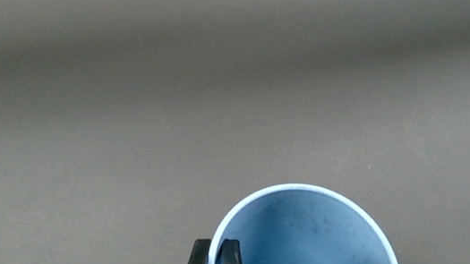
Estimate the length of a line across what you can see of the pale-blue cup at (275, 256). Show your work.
True span ≈ 8.1 cm
Opposite edges: (208, 258), (394, 255)
Span in pixels = sqrt((394 - 208)^2 + (258 - 255)^2) = 186 px
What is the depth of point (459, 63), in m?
0.431
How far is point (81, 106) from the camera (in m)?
0.359
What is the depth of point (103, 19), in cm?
40.1
